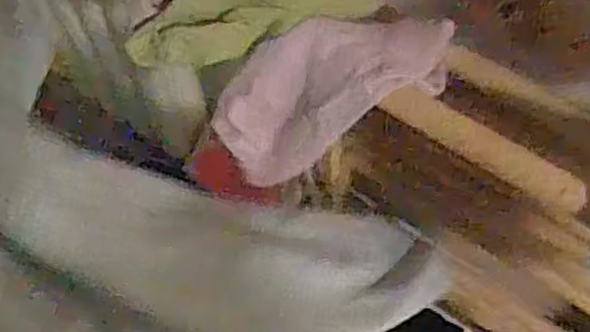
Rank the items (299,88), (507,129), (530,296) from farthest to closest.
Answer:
(530,296), (507,129), (299,88)

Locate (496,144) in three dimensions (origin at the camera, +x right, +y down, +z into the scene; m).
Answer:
(0.112, -0.012, 0.376)

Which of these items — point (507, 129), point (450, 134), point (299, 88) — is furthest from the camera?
point (507, 129)

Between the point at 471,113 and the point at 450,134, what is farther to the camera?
the point at 471,113

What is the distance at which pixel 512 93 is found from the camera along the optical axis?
0.497 meters

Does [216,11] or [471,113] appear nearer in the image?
[216,11]

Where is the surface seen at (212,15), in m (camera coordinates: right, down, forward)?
(-0.052, -0.095, 0.429)

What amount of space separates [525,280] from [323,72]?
469 mm

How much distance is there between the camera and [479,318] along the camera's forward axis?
792mm

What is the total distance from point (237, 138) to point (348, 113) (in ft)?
0.258

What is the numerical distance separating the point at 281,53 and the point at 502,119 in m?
0.186

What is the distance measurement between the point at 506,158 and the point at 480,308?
46.4 cm

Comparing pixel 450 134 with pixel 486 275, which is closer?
pixel 450 134

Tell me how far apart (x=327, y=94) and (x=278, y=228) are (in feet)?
0.426

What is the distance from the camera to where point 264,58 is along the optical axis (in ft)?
1.382

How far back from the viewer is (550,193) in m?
0.359

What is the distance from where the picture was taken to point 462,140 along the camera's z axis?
0.379 meters

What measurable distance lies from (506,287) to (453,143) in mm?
451

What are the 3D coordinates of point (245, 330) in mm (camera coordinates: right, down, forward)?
(-36, 118, 489)

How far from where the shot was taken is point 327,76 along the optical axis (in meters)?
0.407

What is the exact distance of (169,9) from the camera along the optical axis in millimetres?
429

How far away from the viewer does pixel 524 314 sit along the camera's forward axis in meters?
0.767

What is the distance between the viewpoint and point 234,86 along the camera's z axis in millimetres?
430
